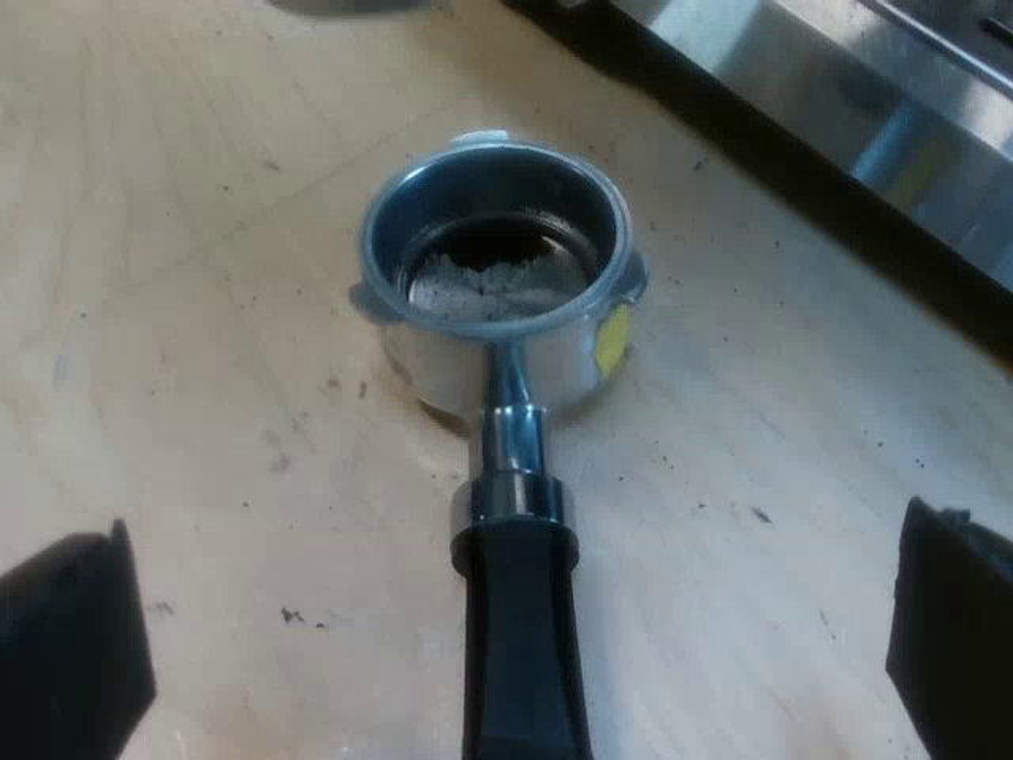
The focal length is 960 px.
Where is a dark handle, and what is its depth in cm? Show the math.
Location: (526, 713)
Endpoints: (467, 643), (575, 637)
Span in the image = √((575 - 467)² + (643 - 637)²) = 108 px
True span ≈ 2.0 cm
Distance from the camera = focal length · true span / span in the image = 960 · 2.0 / 108 = 17.8 cm
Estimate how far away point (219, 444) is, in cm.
22.1
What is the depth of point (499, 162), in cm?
22.4
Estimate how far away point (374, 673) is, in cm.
19.6
